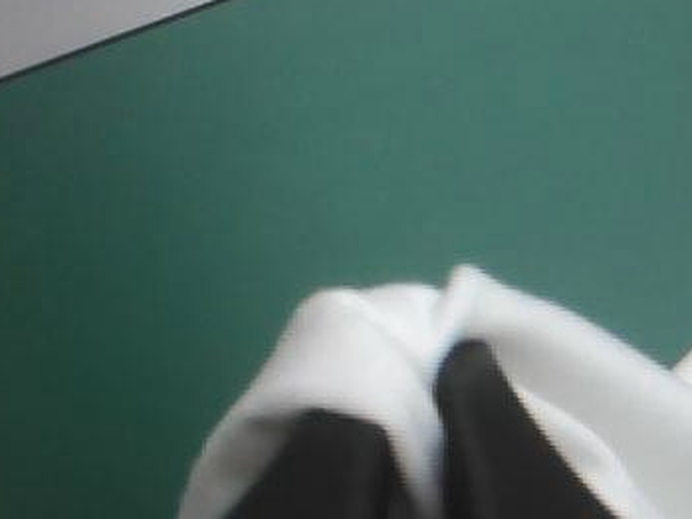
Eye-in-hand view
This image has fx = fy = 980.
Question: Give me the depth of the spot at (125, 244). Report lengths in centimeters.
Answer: 28.0 cm

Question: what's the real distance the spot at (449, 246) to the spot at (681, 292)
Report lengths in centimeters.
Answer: 6.3 cm

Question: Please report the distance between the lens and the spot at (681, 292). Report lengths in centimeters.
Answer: 25.9 cm

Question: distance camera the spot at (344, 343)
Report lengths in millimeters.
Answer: 113 mm

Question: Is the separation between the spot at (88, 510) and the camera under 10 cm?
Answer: no

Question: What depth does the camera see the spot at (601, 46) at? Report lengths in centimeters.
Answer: 29.4 cm

